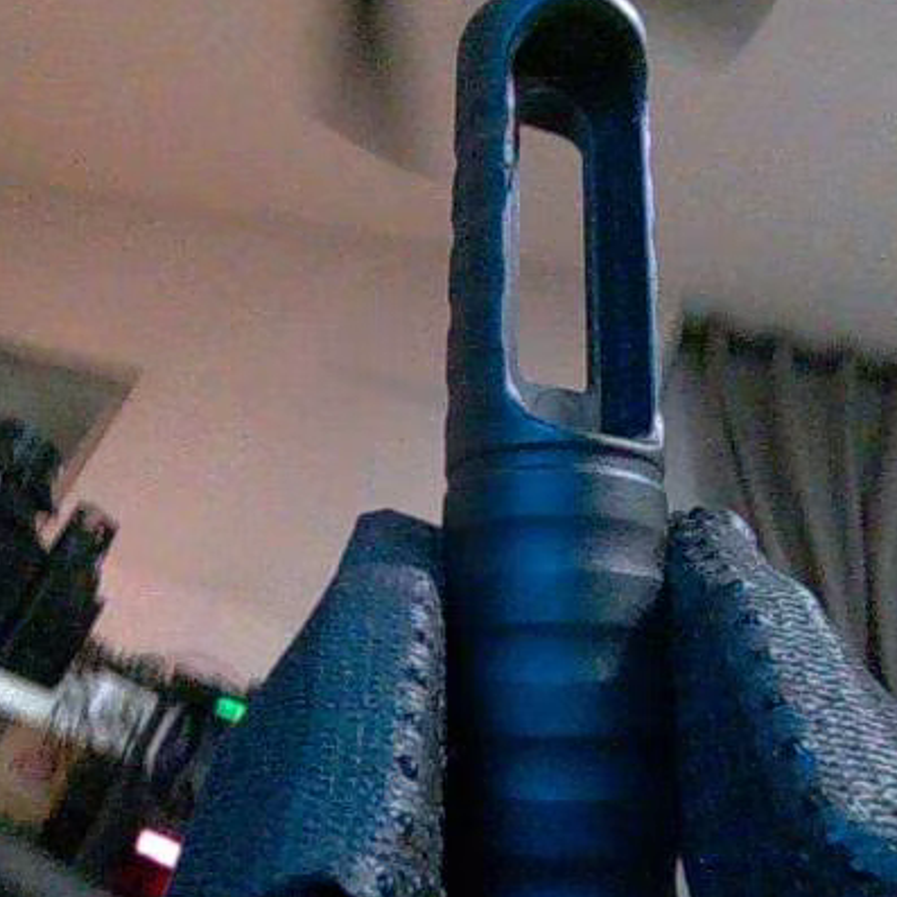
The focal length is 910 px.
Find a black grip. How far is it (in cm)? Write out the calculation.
Position in the image: (556, 520)
Endpoints: (448, 492), (660, 487)
Apparent span = √((660 − 448)² + (492 − 487)²) = 212 px
Actual span ≈ 2.0 cm
Distance = focal length × actual span / apparent span = 910 × 2.0 / 212 = 8.6 cm
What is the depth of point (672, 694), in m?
0.08
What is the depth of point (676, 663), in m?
0.08
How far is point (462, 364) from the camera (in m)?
0.09
